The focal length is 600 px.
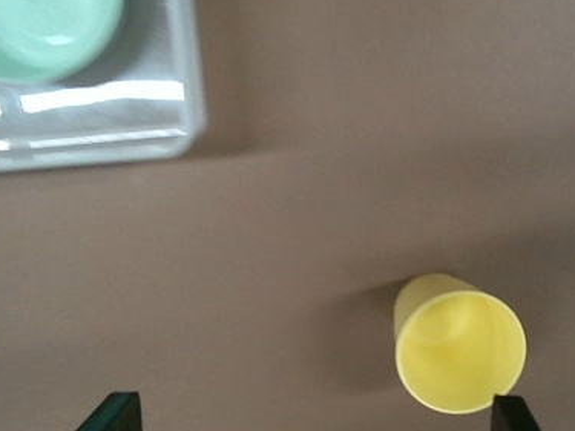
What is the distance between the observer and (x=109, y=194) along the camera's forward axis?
0.414 meters

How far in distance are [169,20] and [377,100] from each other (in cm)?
14.6

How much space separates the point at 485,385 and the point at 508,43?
0.225 meters

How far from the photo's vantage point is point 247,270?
41.9 cm

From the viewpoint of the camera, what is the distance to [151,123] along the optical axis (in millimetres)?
406

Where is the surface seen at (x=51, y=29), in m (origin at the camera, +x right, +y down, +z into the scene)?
(-0.152, -0.120, 0.400)

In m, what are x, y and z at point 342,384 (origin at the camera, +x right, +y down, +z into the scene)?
(0.040, 0.122, 0.430)

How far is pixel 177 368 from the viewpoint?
1.416 ft

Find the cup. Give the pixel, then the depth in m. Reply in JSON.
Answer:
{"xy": [460, 345], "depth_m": 0.400}

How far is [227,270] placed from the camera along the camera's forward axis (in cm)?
41.9

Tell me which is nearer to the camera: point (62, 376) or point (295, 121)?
point (295, 121)

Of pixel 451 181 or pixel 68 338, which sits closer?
pixel 451 181

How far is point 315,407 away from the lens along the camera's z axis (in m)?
0.433

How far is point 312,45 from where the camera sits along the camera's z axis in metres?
0.393

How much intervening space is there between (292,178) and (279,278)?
0.230ft

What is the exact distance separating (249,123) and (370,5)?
112 mm

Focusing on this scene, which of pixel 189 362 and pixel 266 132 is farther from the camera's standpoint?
pixel 189 362

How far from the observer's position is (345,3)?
0.388m
